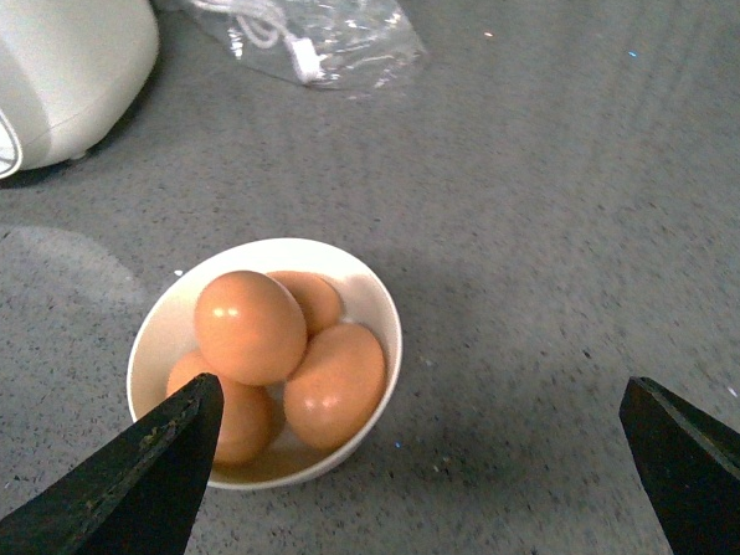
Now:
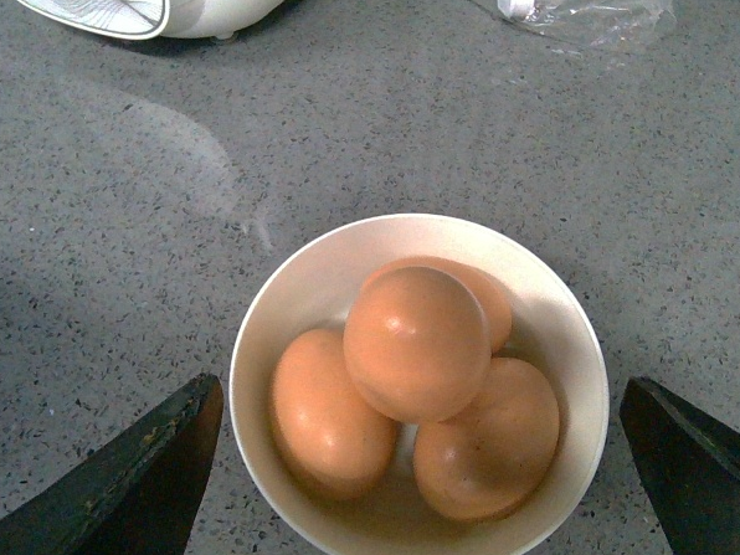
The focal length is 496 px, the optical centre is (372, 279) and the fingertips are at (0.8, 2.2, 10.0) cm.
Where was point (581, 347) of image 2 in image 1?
[382, 300]
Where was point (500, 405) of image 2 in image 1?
[329, 353]
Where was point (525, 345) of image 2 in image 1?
[352, 313]
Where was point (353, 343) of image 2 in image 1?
[199, 338]
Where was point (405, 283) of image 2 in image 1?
[224, 283]
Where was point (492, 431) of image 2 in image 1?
[327, 371]
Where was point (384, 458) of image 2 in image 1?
[261, 418]
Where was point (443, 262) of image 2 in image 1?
[278, 272]
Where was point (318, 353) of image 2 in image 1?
[194, 362]
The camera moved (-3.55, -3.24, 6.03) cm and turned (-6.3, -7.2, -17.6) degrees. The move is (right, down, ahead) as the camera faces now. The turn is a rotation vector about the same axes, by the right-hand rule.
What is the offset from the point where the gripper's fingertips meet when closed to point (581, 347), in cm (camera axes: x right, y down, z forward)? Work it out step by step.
In image 1: (382, 300)
Lens distortion: small
Corrected for the turn = (382, 300) rotated by (6.3, 7.2, 17.6) degrees = (445, 258)
Disparity in x = 445 - 581 = -136 px
Pixels from centre = 445 - 372 = 73 px
Depth = (focal length * move right - pixels from centre * move ahead) / disparity = (496 * (-3.55) - 73 * 6.03) / (-136) = (-1760.8 - 440.19) / (-136) = -2200.99 / (-136) = 16.2 cm
Right of the camera = (x - centre x) * depth / focal length = (581 - 372) * 16.2 / 496 = 6.8 cm
Down from the camera = (y - centre y) * depth / focal length = (347 - 279) * 16.2 / 496 = 2.2 cm
Offset = (right, down, depth) - fingertips = (6.8, 2.2, 16.2) - (0.8, 2.2, 10.0) = (6.0, 0.0, 6.2) cm
Between the fingers? no
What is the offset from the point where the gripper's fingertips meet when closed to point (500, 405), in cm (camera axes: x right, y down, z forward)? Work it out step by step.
In image 1: (329, 353)
Lens distortion: small
Corrected for the turn = (329, 353) rotated by (6.3, 7.2, 17.6) degrees = (379, 292)
Disparity in x = 379 - 500 = -121 px
Pixels from centre = 379 - 372 = 7 px
Depth = (focal length * move right - pixels from centre * move ahead) / disparity = (496 * (-3.55) - 7 * 6.03) / (-121) = (-1760.8 - 42.21) / (-121) = -1803.01 / (-121) = 14.9 cm
Right of the camera = (x - centre x) * depth / focal length = (500 - 372) * 14.9 / 496 = 3.8 cm
Down from the camera = (y - centre y) * depth / focal length = (405 - 279) * 14.9 / 496 = 3.8 cm
Offset = (right, down, depth) - fingertips = (3.8, 3.8, 14.9) - (0.8, 2.2, 10.0) = (3.0, 1.6, 4.9) cm
Between the fingers? no
